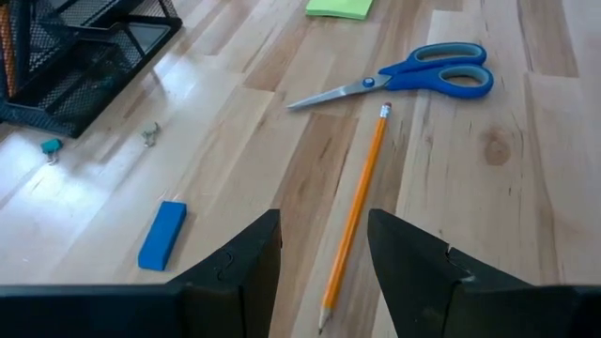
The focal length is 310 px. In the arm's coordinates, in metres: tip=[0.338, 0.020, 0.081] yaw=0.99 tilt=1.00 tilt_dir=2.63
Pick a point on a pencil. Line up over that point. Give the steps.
Pencil: at (334, 283)
Spot straight below the gripper: (336, 296)
Gap right in the picture ≈ 0.000 m
Gap up in the picture ≈ 0.008 m
Picture right, in the arm's axes = (cos(yaw), sin(yaw)) = (cos(0.99), sin(0.99)) = (0.549, 0.836)
Picture up, in the arm's axes = (-sin(yaw), cos(yaw)) = (-0.836, 0.549)
Move = gap right × picture right + gap up × picture up = 0.000 × (0.549, 0.836) + 0.008 × (-0.836, 0.549) = (-0.007, 0.004) m
New position = tip + move = (0.338, 0.020) + (-0.007, 0.004) = (0.331, 0.024) m
Length of the move = √((-0.007)² + 0.004²) = 0.008 m
Lined up to begin with (within 0.02 m)? 0.008 < 0.02, so yes
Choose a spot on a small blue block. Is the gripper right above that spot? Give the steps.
Small blue block: at (155, 252)
Spot straight below the gripper: (336, 296)
Gap right in the picture ≈ -0.125 m
Gap up in the picture ≈ 0.033 m
Picture right, in the arm's axes = (cos(yaw), sin(yaw)) = (cos(0.99), sin(0.99)) = (0.549, 0.836)
Picture up, in the arm's axes = (-sin(yaw), cos(yaw)) = (-0.836, 0.549)
Move = gap right × picture right + gap up × picture up = -0.125 × (0.549, 0.836) + 0.033 × (-0.836, 0.549) = (-0.096, -0.086) m
New position = tip + move = (0.338, 0.020) + (-0.096, -0.086) = (0.242, -0.066) m
Length of the move = √((-0.096)² + (-0.086)²) = 0.129 m
Lined up (within 0.02 m)? 0.129 ≥ 0.02, so no
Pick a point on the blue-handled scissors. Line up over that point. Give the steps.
Blue-handled scissors: at (423, 73)
Spot straight below the gripper: (336, 296)
Gap right in the picture ≈ 0.092 m
Gap up in the picture ≈ 0.187 m
Picture right, in the arm's axes = (cos(yaw), sin(yaw)) = (cos(0.99), sin(0.99)) = (0.549, 0.836)
Picture up, in the arm's axes = (-sin(yaw), cos(yaw)) = (-0.836, 0.549)
Move = gap right × picture right + gap up × picture up = 0.092 × (0.549, 0.836) + 0.187 × (-0.836, 0.549) = (-0.106, 0.180) m
New position = tip + move = (0.338, 0.020) + (-0.106, 0.180) = (0.232, 0.200) m
Length of the move = √((-0.106)² + 0.180²) = 0.209 m
Lined up to begin with (within 0.02 m)? 0.209 ≥ 0.02, so no
